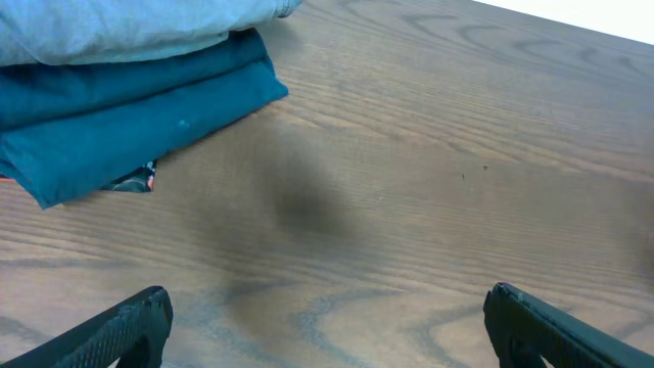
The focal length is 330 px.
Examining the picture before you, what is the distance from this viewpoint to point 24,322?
25.2 centimetres

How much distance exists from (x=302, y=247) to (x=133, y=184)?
0.564 ft

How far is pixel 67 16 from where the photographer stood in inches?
7.46

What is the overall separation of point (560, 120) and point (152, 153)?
543 millimetres

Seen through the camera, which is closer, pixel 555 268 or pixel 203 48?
pixel 203 48

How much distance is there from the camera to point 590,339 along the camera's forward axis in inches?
2.58

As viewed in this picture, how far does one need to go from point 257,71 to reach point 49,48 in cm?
20.2

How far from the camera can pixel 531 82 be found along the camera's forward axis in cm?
51.9

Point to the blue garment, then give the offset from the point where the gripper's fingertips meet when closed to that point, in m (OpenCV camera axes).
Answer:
(133, 97), offset (-0.163, -0.106, 0.179)

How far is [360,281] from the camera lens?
320mm

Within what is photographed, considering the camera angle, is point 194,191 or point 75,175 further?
point 194,191

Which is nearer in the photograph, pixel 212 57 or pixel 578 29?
pixel 212 57

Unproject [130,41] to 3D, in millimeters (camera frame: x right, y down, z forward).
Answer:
(-134, -96, 221)

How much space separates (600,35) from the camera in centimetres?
62.9

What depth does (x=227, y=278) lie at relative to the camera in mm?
297

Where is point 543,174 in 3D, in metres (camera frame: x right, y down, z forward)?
(0.280, -0.013, 0.433)

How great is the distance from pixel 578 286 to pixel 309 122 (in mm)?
357

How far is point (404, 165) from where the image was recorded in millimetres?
394
